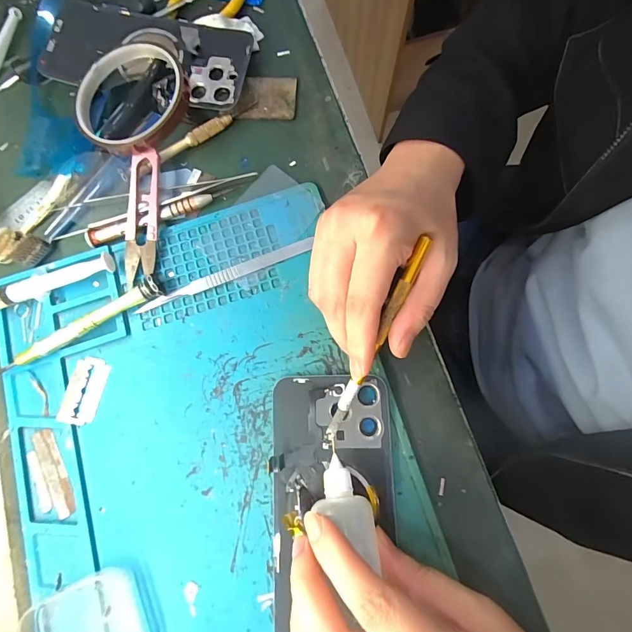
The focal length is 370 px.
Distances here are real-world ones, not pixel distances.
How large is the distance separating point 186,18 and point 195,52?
34 mm

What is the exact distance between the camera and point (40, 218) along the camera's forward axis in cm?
27.1

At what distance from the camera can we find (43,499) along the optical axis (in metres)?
0.25

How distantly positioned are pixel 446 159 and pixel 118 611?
0.34 m

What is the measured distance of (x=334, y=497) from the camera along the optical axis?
0.708ft

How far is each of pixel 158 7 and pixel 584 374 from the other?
0.45 metres

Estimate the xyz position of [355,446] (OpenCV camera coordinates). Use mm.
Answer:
(25, 82, 243)

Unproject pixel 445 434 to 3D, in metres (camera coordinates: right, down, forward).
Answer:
(0.084, 0.076, 0.250)

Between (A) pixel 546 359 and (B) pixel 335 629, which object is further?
(A) pixel 546 359

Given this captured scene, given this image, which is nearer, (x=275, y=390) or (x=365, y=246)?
(x=365, y=246)

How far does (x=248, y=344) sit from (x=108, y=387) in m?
0.10

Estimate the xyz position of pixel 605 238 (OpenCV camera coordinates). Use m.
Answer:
(0.201, -0.055, 0.254)

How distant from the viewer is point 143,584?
24.0cm

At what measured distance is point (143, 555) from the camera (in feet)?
0.80

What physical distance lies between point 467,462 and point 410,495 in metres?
0.04

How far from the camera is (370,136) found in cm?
109.3

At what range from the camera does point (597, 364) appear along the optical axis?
0.886 ft

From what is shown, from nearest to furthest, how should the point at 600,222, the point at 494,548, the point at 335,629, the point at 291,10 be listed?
the point at 335,629
the point at 494,548
the point at 600,222
the point at 291,10

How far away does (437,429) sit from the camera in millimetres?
251

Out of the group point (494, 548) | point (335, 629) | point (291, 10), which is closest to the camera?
point (335, 629)

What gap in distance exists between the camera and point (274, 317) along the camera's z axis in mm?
260

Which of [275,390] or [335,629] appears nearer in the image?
[335,629]

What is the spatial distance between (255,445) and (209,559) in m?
0.07
